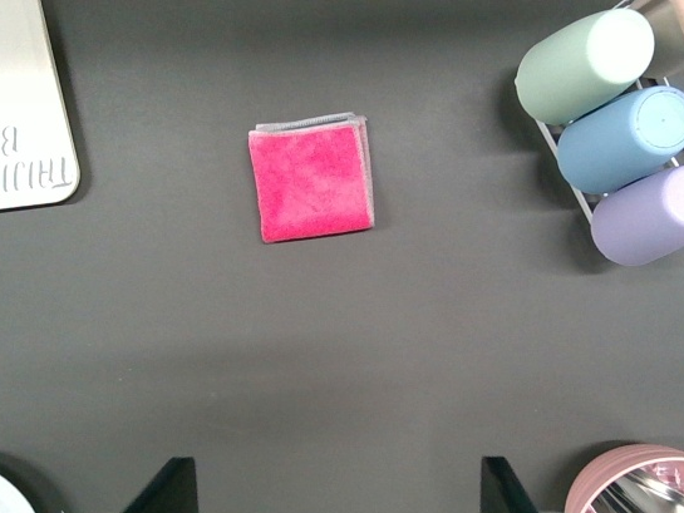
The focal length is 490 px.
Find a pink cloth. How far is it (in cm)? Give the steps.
Position in the image: (311, 163)
Endpoints: (305, 120), (321, 235)
Size in the image = sqrt((321 - 305)**2 + (235 - 120)**2) = 116 px
Real size ~ 12.0 cm
Distance = focal length * real size / size in the image = 490 * 12.0 / 116 = 50.7 cm
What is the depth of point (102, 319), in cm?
55.8
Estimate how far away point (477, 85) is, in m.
0.506
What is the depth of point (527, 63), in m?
0.429
